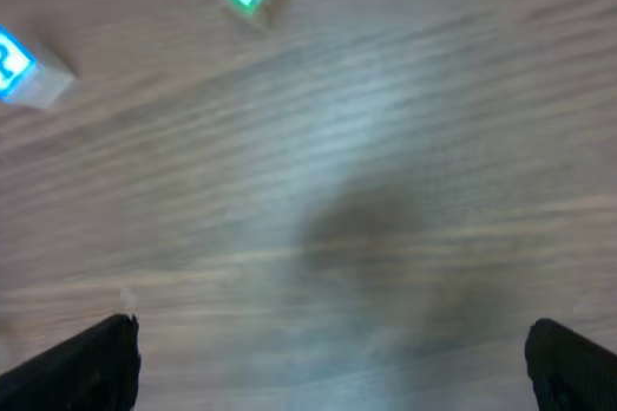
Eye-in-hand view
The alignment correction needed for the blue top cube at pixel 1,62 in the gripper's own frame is 7.4 inches to the left and 2.0 inches up.
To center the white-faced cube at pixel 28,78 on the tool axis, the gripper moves 6.9 inches to the left and 1.7 inches up.
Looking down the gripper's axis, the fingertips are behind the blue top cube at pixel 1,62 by 5.7 inches.
